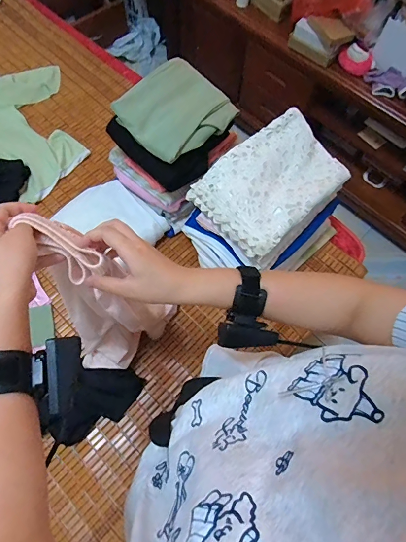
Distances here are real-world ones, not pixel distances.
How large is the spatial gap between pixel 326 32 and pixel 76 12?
1.379 m

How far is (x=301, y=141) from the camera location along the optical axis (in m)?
0.795

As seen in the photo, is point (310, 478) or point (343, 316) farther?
point (343, 316)

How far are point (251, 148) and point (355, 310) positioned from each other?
506mm

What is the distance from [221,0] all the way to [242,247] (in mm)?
1137

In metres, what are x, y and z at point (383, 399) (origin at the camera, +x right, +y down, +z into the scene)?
(0.110, 0.078, 0.221)

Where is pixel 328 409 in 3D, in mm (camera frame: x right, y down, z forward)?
(85, 93, 245)

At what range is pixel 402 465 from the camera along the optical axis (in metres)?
0.187

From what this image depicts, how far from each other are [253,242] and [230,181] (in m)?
0.145

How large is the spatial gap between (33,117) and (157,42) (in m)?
1.259

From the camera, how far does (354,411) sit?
9.07 inches

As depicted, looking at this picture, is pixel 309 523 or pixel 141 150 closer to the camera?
pixel 309 523

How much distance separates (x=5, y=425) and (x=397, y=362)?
0.302 metres

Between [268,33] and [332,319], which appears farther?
[268,33]

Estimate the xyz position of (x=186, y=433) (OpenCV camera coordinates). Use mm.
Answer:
(-15, 155, 348)

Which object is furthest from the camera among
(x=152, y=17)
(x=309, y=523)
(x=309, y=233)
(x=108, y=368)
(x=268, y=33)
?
(x=152, y=17)

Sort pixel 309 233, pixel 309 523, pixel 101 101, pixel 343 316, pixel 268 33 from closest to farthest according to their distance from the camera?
pixel 309 523, pixel 343 316, pixel 309 233, pixel 101 101, pixel 268 33

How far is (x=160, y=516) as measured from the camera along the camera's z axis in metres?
0.326

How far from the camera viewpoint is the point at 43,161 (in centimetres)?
105.2

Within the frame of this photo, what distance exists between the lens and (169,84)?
776mm

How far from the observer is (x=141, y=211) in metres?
0.925

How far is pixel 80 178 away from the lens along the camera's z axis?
3.454ft

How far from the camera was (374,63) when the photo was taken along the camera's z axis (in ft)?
4.054
